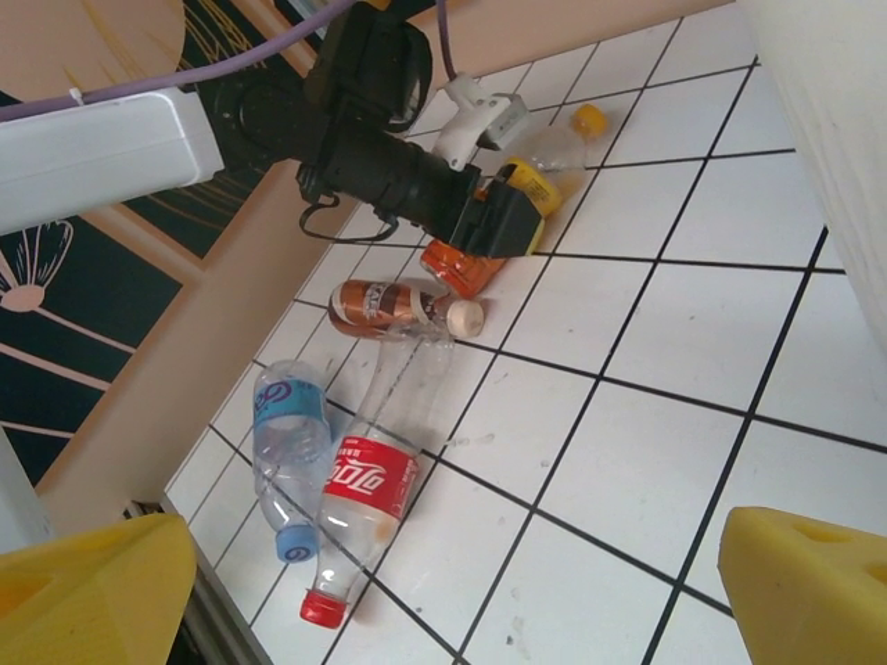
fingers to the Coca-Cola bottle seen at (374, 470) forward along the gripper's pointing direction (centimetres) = 24
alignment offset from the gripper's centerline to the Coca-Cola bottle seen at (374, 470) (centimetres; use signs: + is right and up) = -5, -19
